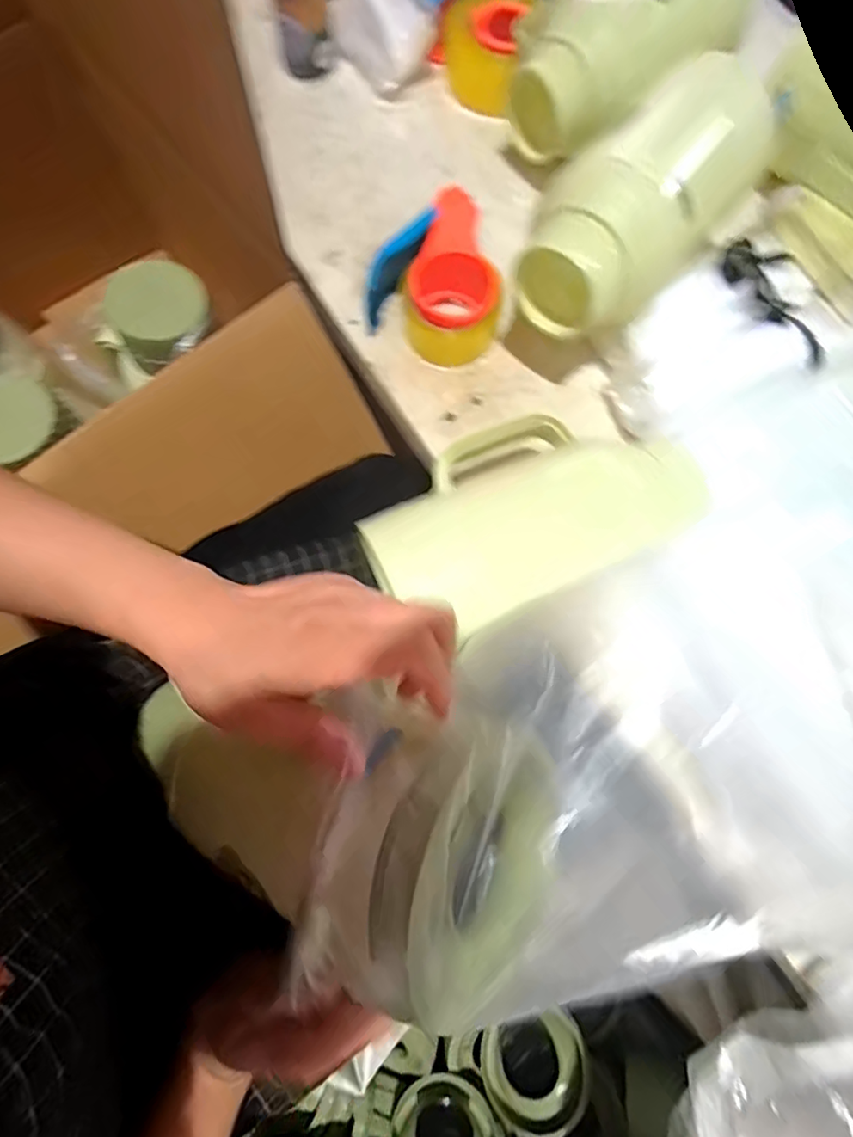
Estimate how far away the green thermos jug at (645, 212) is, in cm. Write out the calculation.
Edge pixels: (524, 315), (761, 80)
Physical size ≈ 29.0 cm
Size in pixels = sqrt((761 - 524)^2 + (315 - 80)^2) = 334 px
Focal length ≈ 530 px
Distance = focal length * physical size / size in pixels = 530 * 29.0 / 334 = 46.0 cm
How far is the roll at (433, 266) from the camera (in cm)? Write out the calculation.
Edge pixels: (447, 186), (447, 367)
Physical size ≈ 17.6 cm
Size in pixels = 367 - 186 = 181 px
Distance = focal length * physical size / size in pixels = 530 * 17.6 / 181 = 51.5 cm
